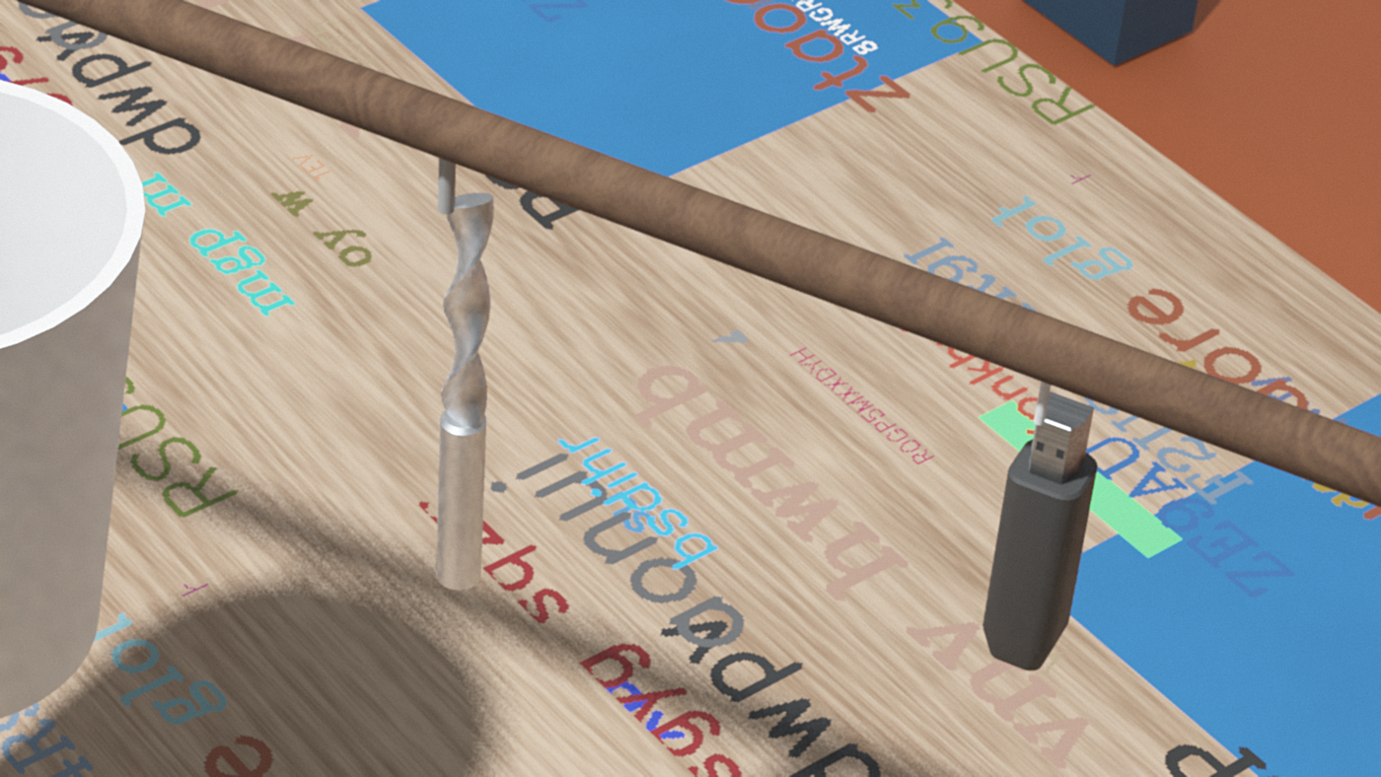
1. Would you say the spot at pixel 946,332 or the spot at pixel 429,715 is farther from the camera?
the spot at pixel 429,715
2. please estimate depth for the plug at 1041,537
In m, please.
0.589 meters
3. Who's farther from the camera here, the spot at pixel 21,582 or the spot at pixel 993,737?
the spot at pixel 993,737
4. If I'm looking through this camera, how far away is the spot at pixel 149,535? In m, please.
0.824 meters
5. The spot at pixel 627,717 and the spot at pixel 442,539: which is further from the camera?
the spot at pixel 627,717
